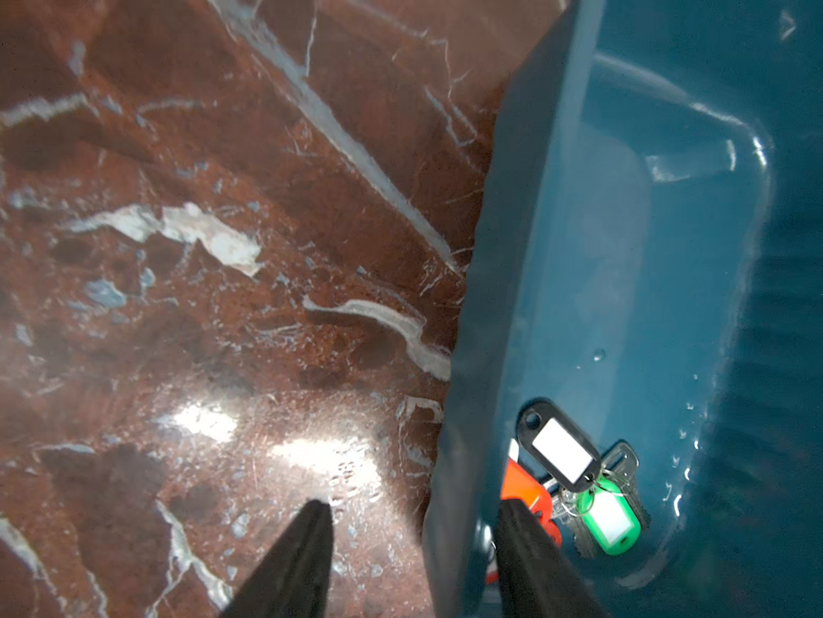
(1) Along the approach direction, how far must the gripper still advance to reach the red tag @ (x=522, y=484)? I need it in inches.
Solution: 1.8
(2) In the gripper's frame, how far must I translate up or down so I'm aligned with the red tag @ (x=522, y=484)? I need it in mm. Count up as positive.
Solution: -43
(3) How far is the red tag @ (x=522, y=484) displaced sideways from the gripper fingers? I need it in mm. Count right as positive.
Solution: 48
